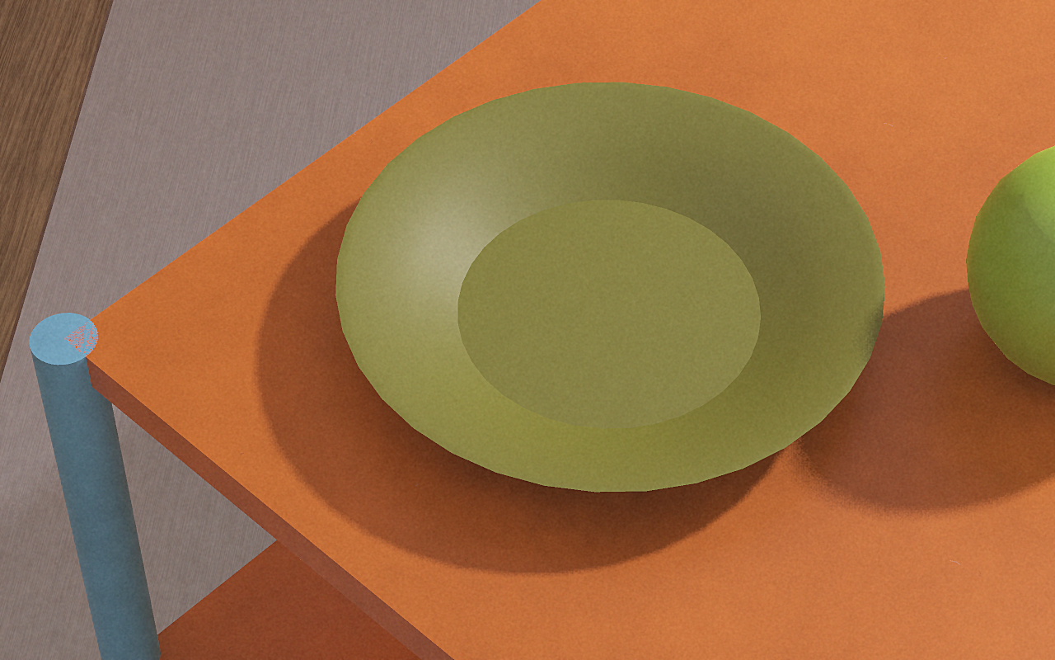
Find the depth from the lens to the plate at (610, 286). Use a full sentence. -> The plate at (610, 286) has a depth from the camera of 77.2 centimeters.
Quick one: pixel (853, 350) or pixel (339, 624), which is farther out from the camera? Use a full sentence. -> Given pixel (339, 624) and pixel (853, 350), the farther one from the lens is pixel (339, 624).
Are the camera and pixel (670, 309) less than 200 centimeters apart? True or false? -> True.
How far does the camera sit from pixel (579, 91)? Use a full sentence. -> Seen from the camera, pixel (579, 91) lies at a depth of 80.3 centimeters.
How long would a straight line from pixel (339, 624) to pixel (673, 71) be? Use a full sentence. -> The distance of pixel (339, 624) from pixel (673, 71) is about 22.2 centimeters.
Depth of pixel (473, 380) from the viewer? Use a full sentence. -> Pixel (473, 380) lies at roughly 74.6 centimeters from the camera.
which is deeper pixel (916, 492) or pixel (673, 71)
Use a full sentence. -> In this photo, of pixel (916, 492) and pixel (673, 71), the more distant one is pixel (673, 71).
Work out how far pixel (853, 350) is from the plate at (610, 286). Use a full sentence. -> The 3D distance between pixel (853, 350) and the plate at (610, 286) comes to 7.8 centimeters.
